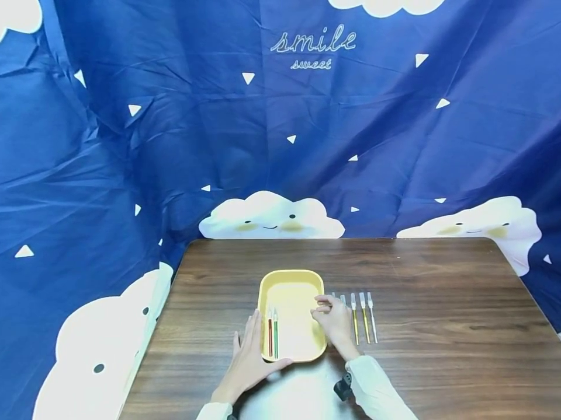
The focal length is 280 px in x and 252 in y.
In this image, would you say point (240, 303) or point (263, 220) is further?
point (263, 220)

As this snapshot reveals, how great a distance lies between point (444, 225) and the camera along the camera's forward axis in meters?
0.81

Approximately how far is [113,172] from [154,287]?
13.53 inches

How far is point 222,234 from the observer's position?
0.96 metres

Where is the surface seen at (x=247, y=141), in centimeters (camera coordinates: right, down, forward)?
(-7.6, -18.0, 67.0)

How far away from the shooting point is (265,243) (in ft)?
3.25

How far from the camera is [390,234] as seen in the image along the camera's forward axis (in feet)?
2.87

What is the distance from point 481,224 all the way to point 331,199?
47.1 cm

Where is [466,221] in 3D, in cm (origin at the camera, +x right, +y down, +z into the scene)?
(55.9, 3.8, 79.9)

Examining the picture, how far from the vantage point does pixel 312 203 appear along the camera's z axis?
813 millimetres

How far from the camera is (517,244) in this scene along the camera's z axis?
2.600ft

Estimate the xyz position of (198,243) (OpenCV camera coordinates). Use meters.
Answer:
(-0.282, 0.130, 0.995)

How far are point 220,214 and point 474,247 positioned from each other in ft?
2.68

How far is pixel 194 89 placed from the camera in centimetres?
57.2

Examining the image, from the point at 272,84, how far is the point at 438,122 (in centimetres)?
36.4

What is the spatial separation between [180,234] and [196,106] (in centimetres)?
44.9

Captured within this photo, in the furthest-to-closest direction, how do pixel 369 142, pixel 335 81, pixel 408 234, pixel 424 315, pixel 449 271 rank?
pixel 408 234
pixel 449 271
pixel 424 315
pixel 369 142
pixel 335 81

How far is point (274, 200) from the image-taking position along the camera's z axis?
809 millimetres

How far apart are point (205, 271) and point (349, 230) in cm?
47.8

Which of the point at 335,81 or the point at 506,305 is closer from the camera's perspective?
the point at 335,81

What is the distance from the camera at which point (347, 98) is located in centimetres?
54.5

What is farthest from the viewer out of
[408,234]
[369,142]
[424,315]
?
[408,234]
